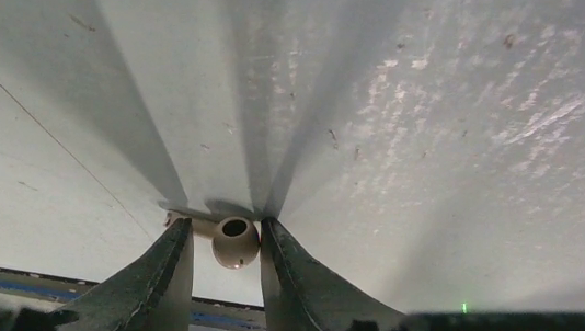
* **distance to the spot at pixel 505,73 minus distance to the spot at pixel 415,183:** -1.5 inches
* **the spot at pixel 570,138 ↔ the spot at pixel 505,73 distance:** 0.9 inches
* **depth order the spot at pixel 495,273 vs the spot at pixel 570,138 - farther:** the spot at pixel 495,273
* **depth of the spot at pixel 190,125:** 3.8 inches
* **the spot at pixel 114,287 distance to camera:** 3.3 inches
